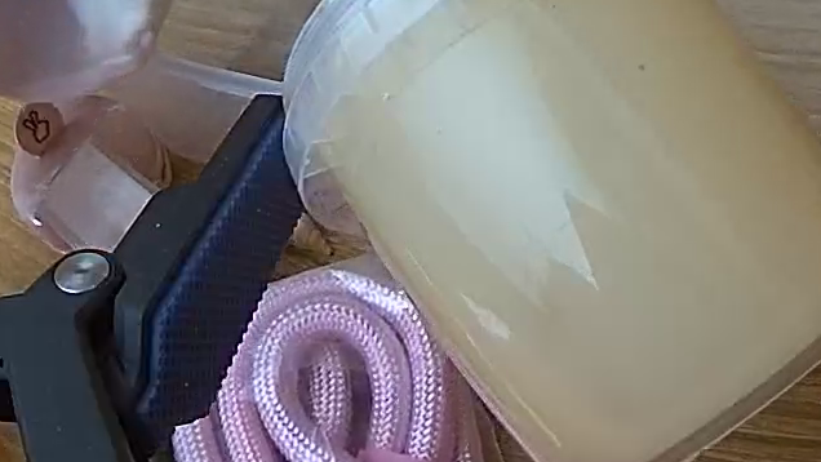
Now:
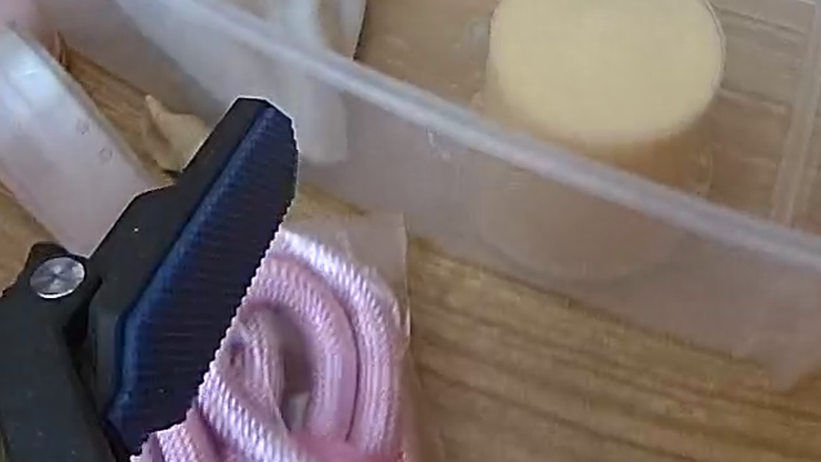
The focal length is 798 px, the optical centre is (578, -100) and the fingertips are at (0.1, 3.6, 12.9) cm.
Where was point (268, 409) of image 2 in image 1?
[329, 429]
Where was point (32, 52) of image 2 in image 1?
[112, 159]
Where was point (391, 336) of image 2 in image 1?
[437, 351]
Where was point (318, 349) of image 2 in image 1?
[373, 369]
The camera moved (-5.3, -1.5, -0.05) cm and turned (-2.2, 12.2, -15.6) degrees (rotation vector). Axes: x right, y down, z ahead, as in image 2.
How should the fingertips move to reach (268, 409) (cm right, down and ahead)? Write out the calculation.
In image 1: (329, 429)
Lens distortion: too large to triangulate
Estimated depth ≈ 13.4 cm
Right of the camera ≈ -6.5 cm
Down from the camera ≈ 10.8 cm
From the fingertips = (right, down, depth) − fingertips = (-6.5, 10.8, 13.4) − (0.1, 3.6, 12.9) = (-6.6, 7.2, 0.5) cm
Would closing now pinch that exact spot? no
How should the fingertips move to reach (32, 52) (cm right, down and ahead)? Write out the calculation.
In image 1: (112, 159)
Lens distortion: too large to triangulate
Estimated depth ≈ 15.6 cm
Right of the camera ≈ -13.1 cm
Down from the camera ≈ 3.6 cm
From the fingertips = (right, down, depth) − fingertips = (-13.1, 3.6, 15.6) − (0.1, 3.6, 12.9) = (-13.2, 0.0, 2.7) cm
Would closing now pinch that exact spot? no
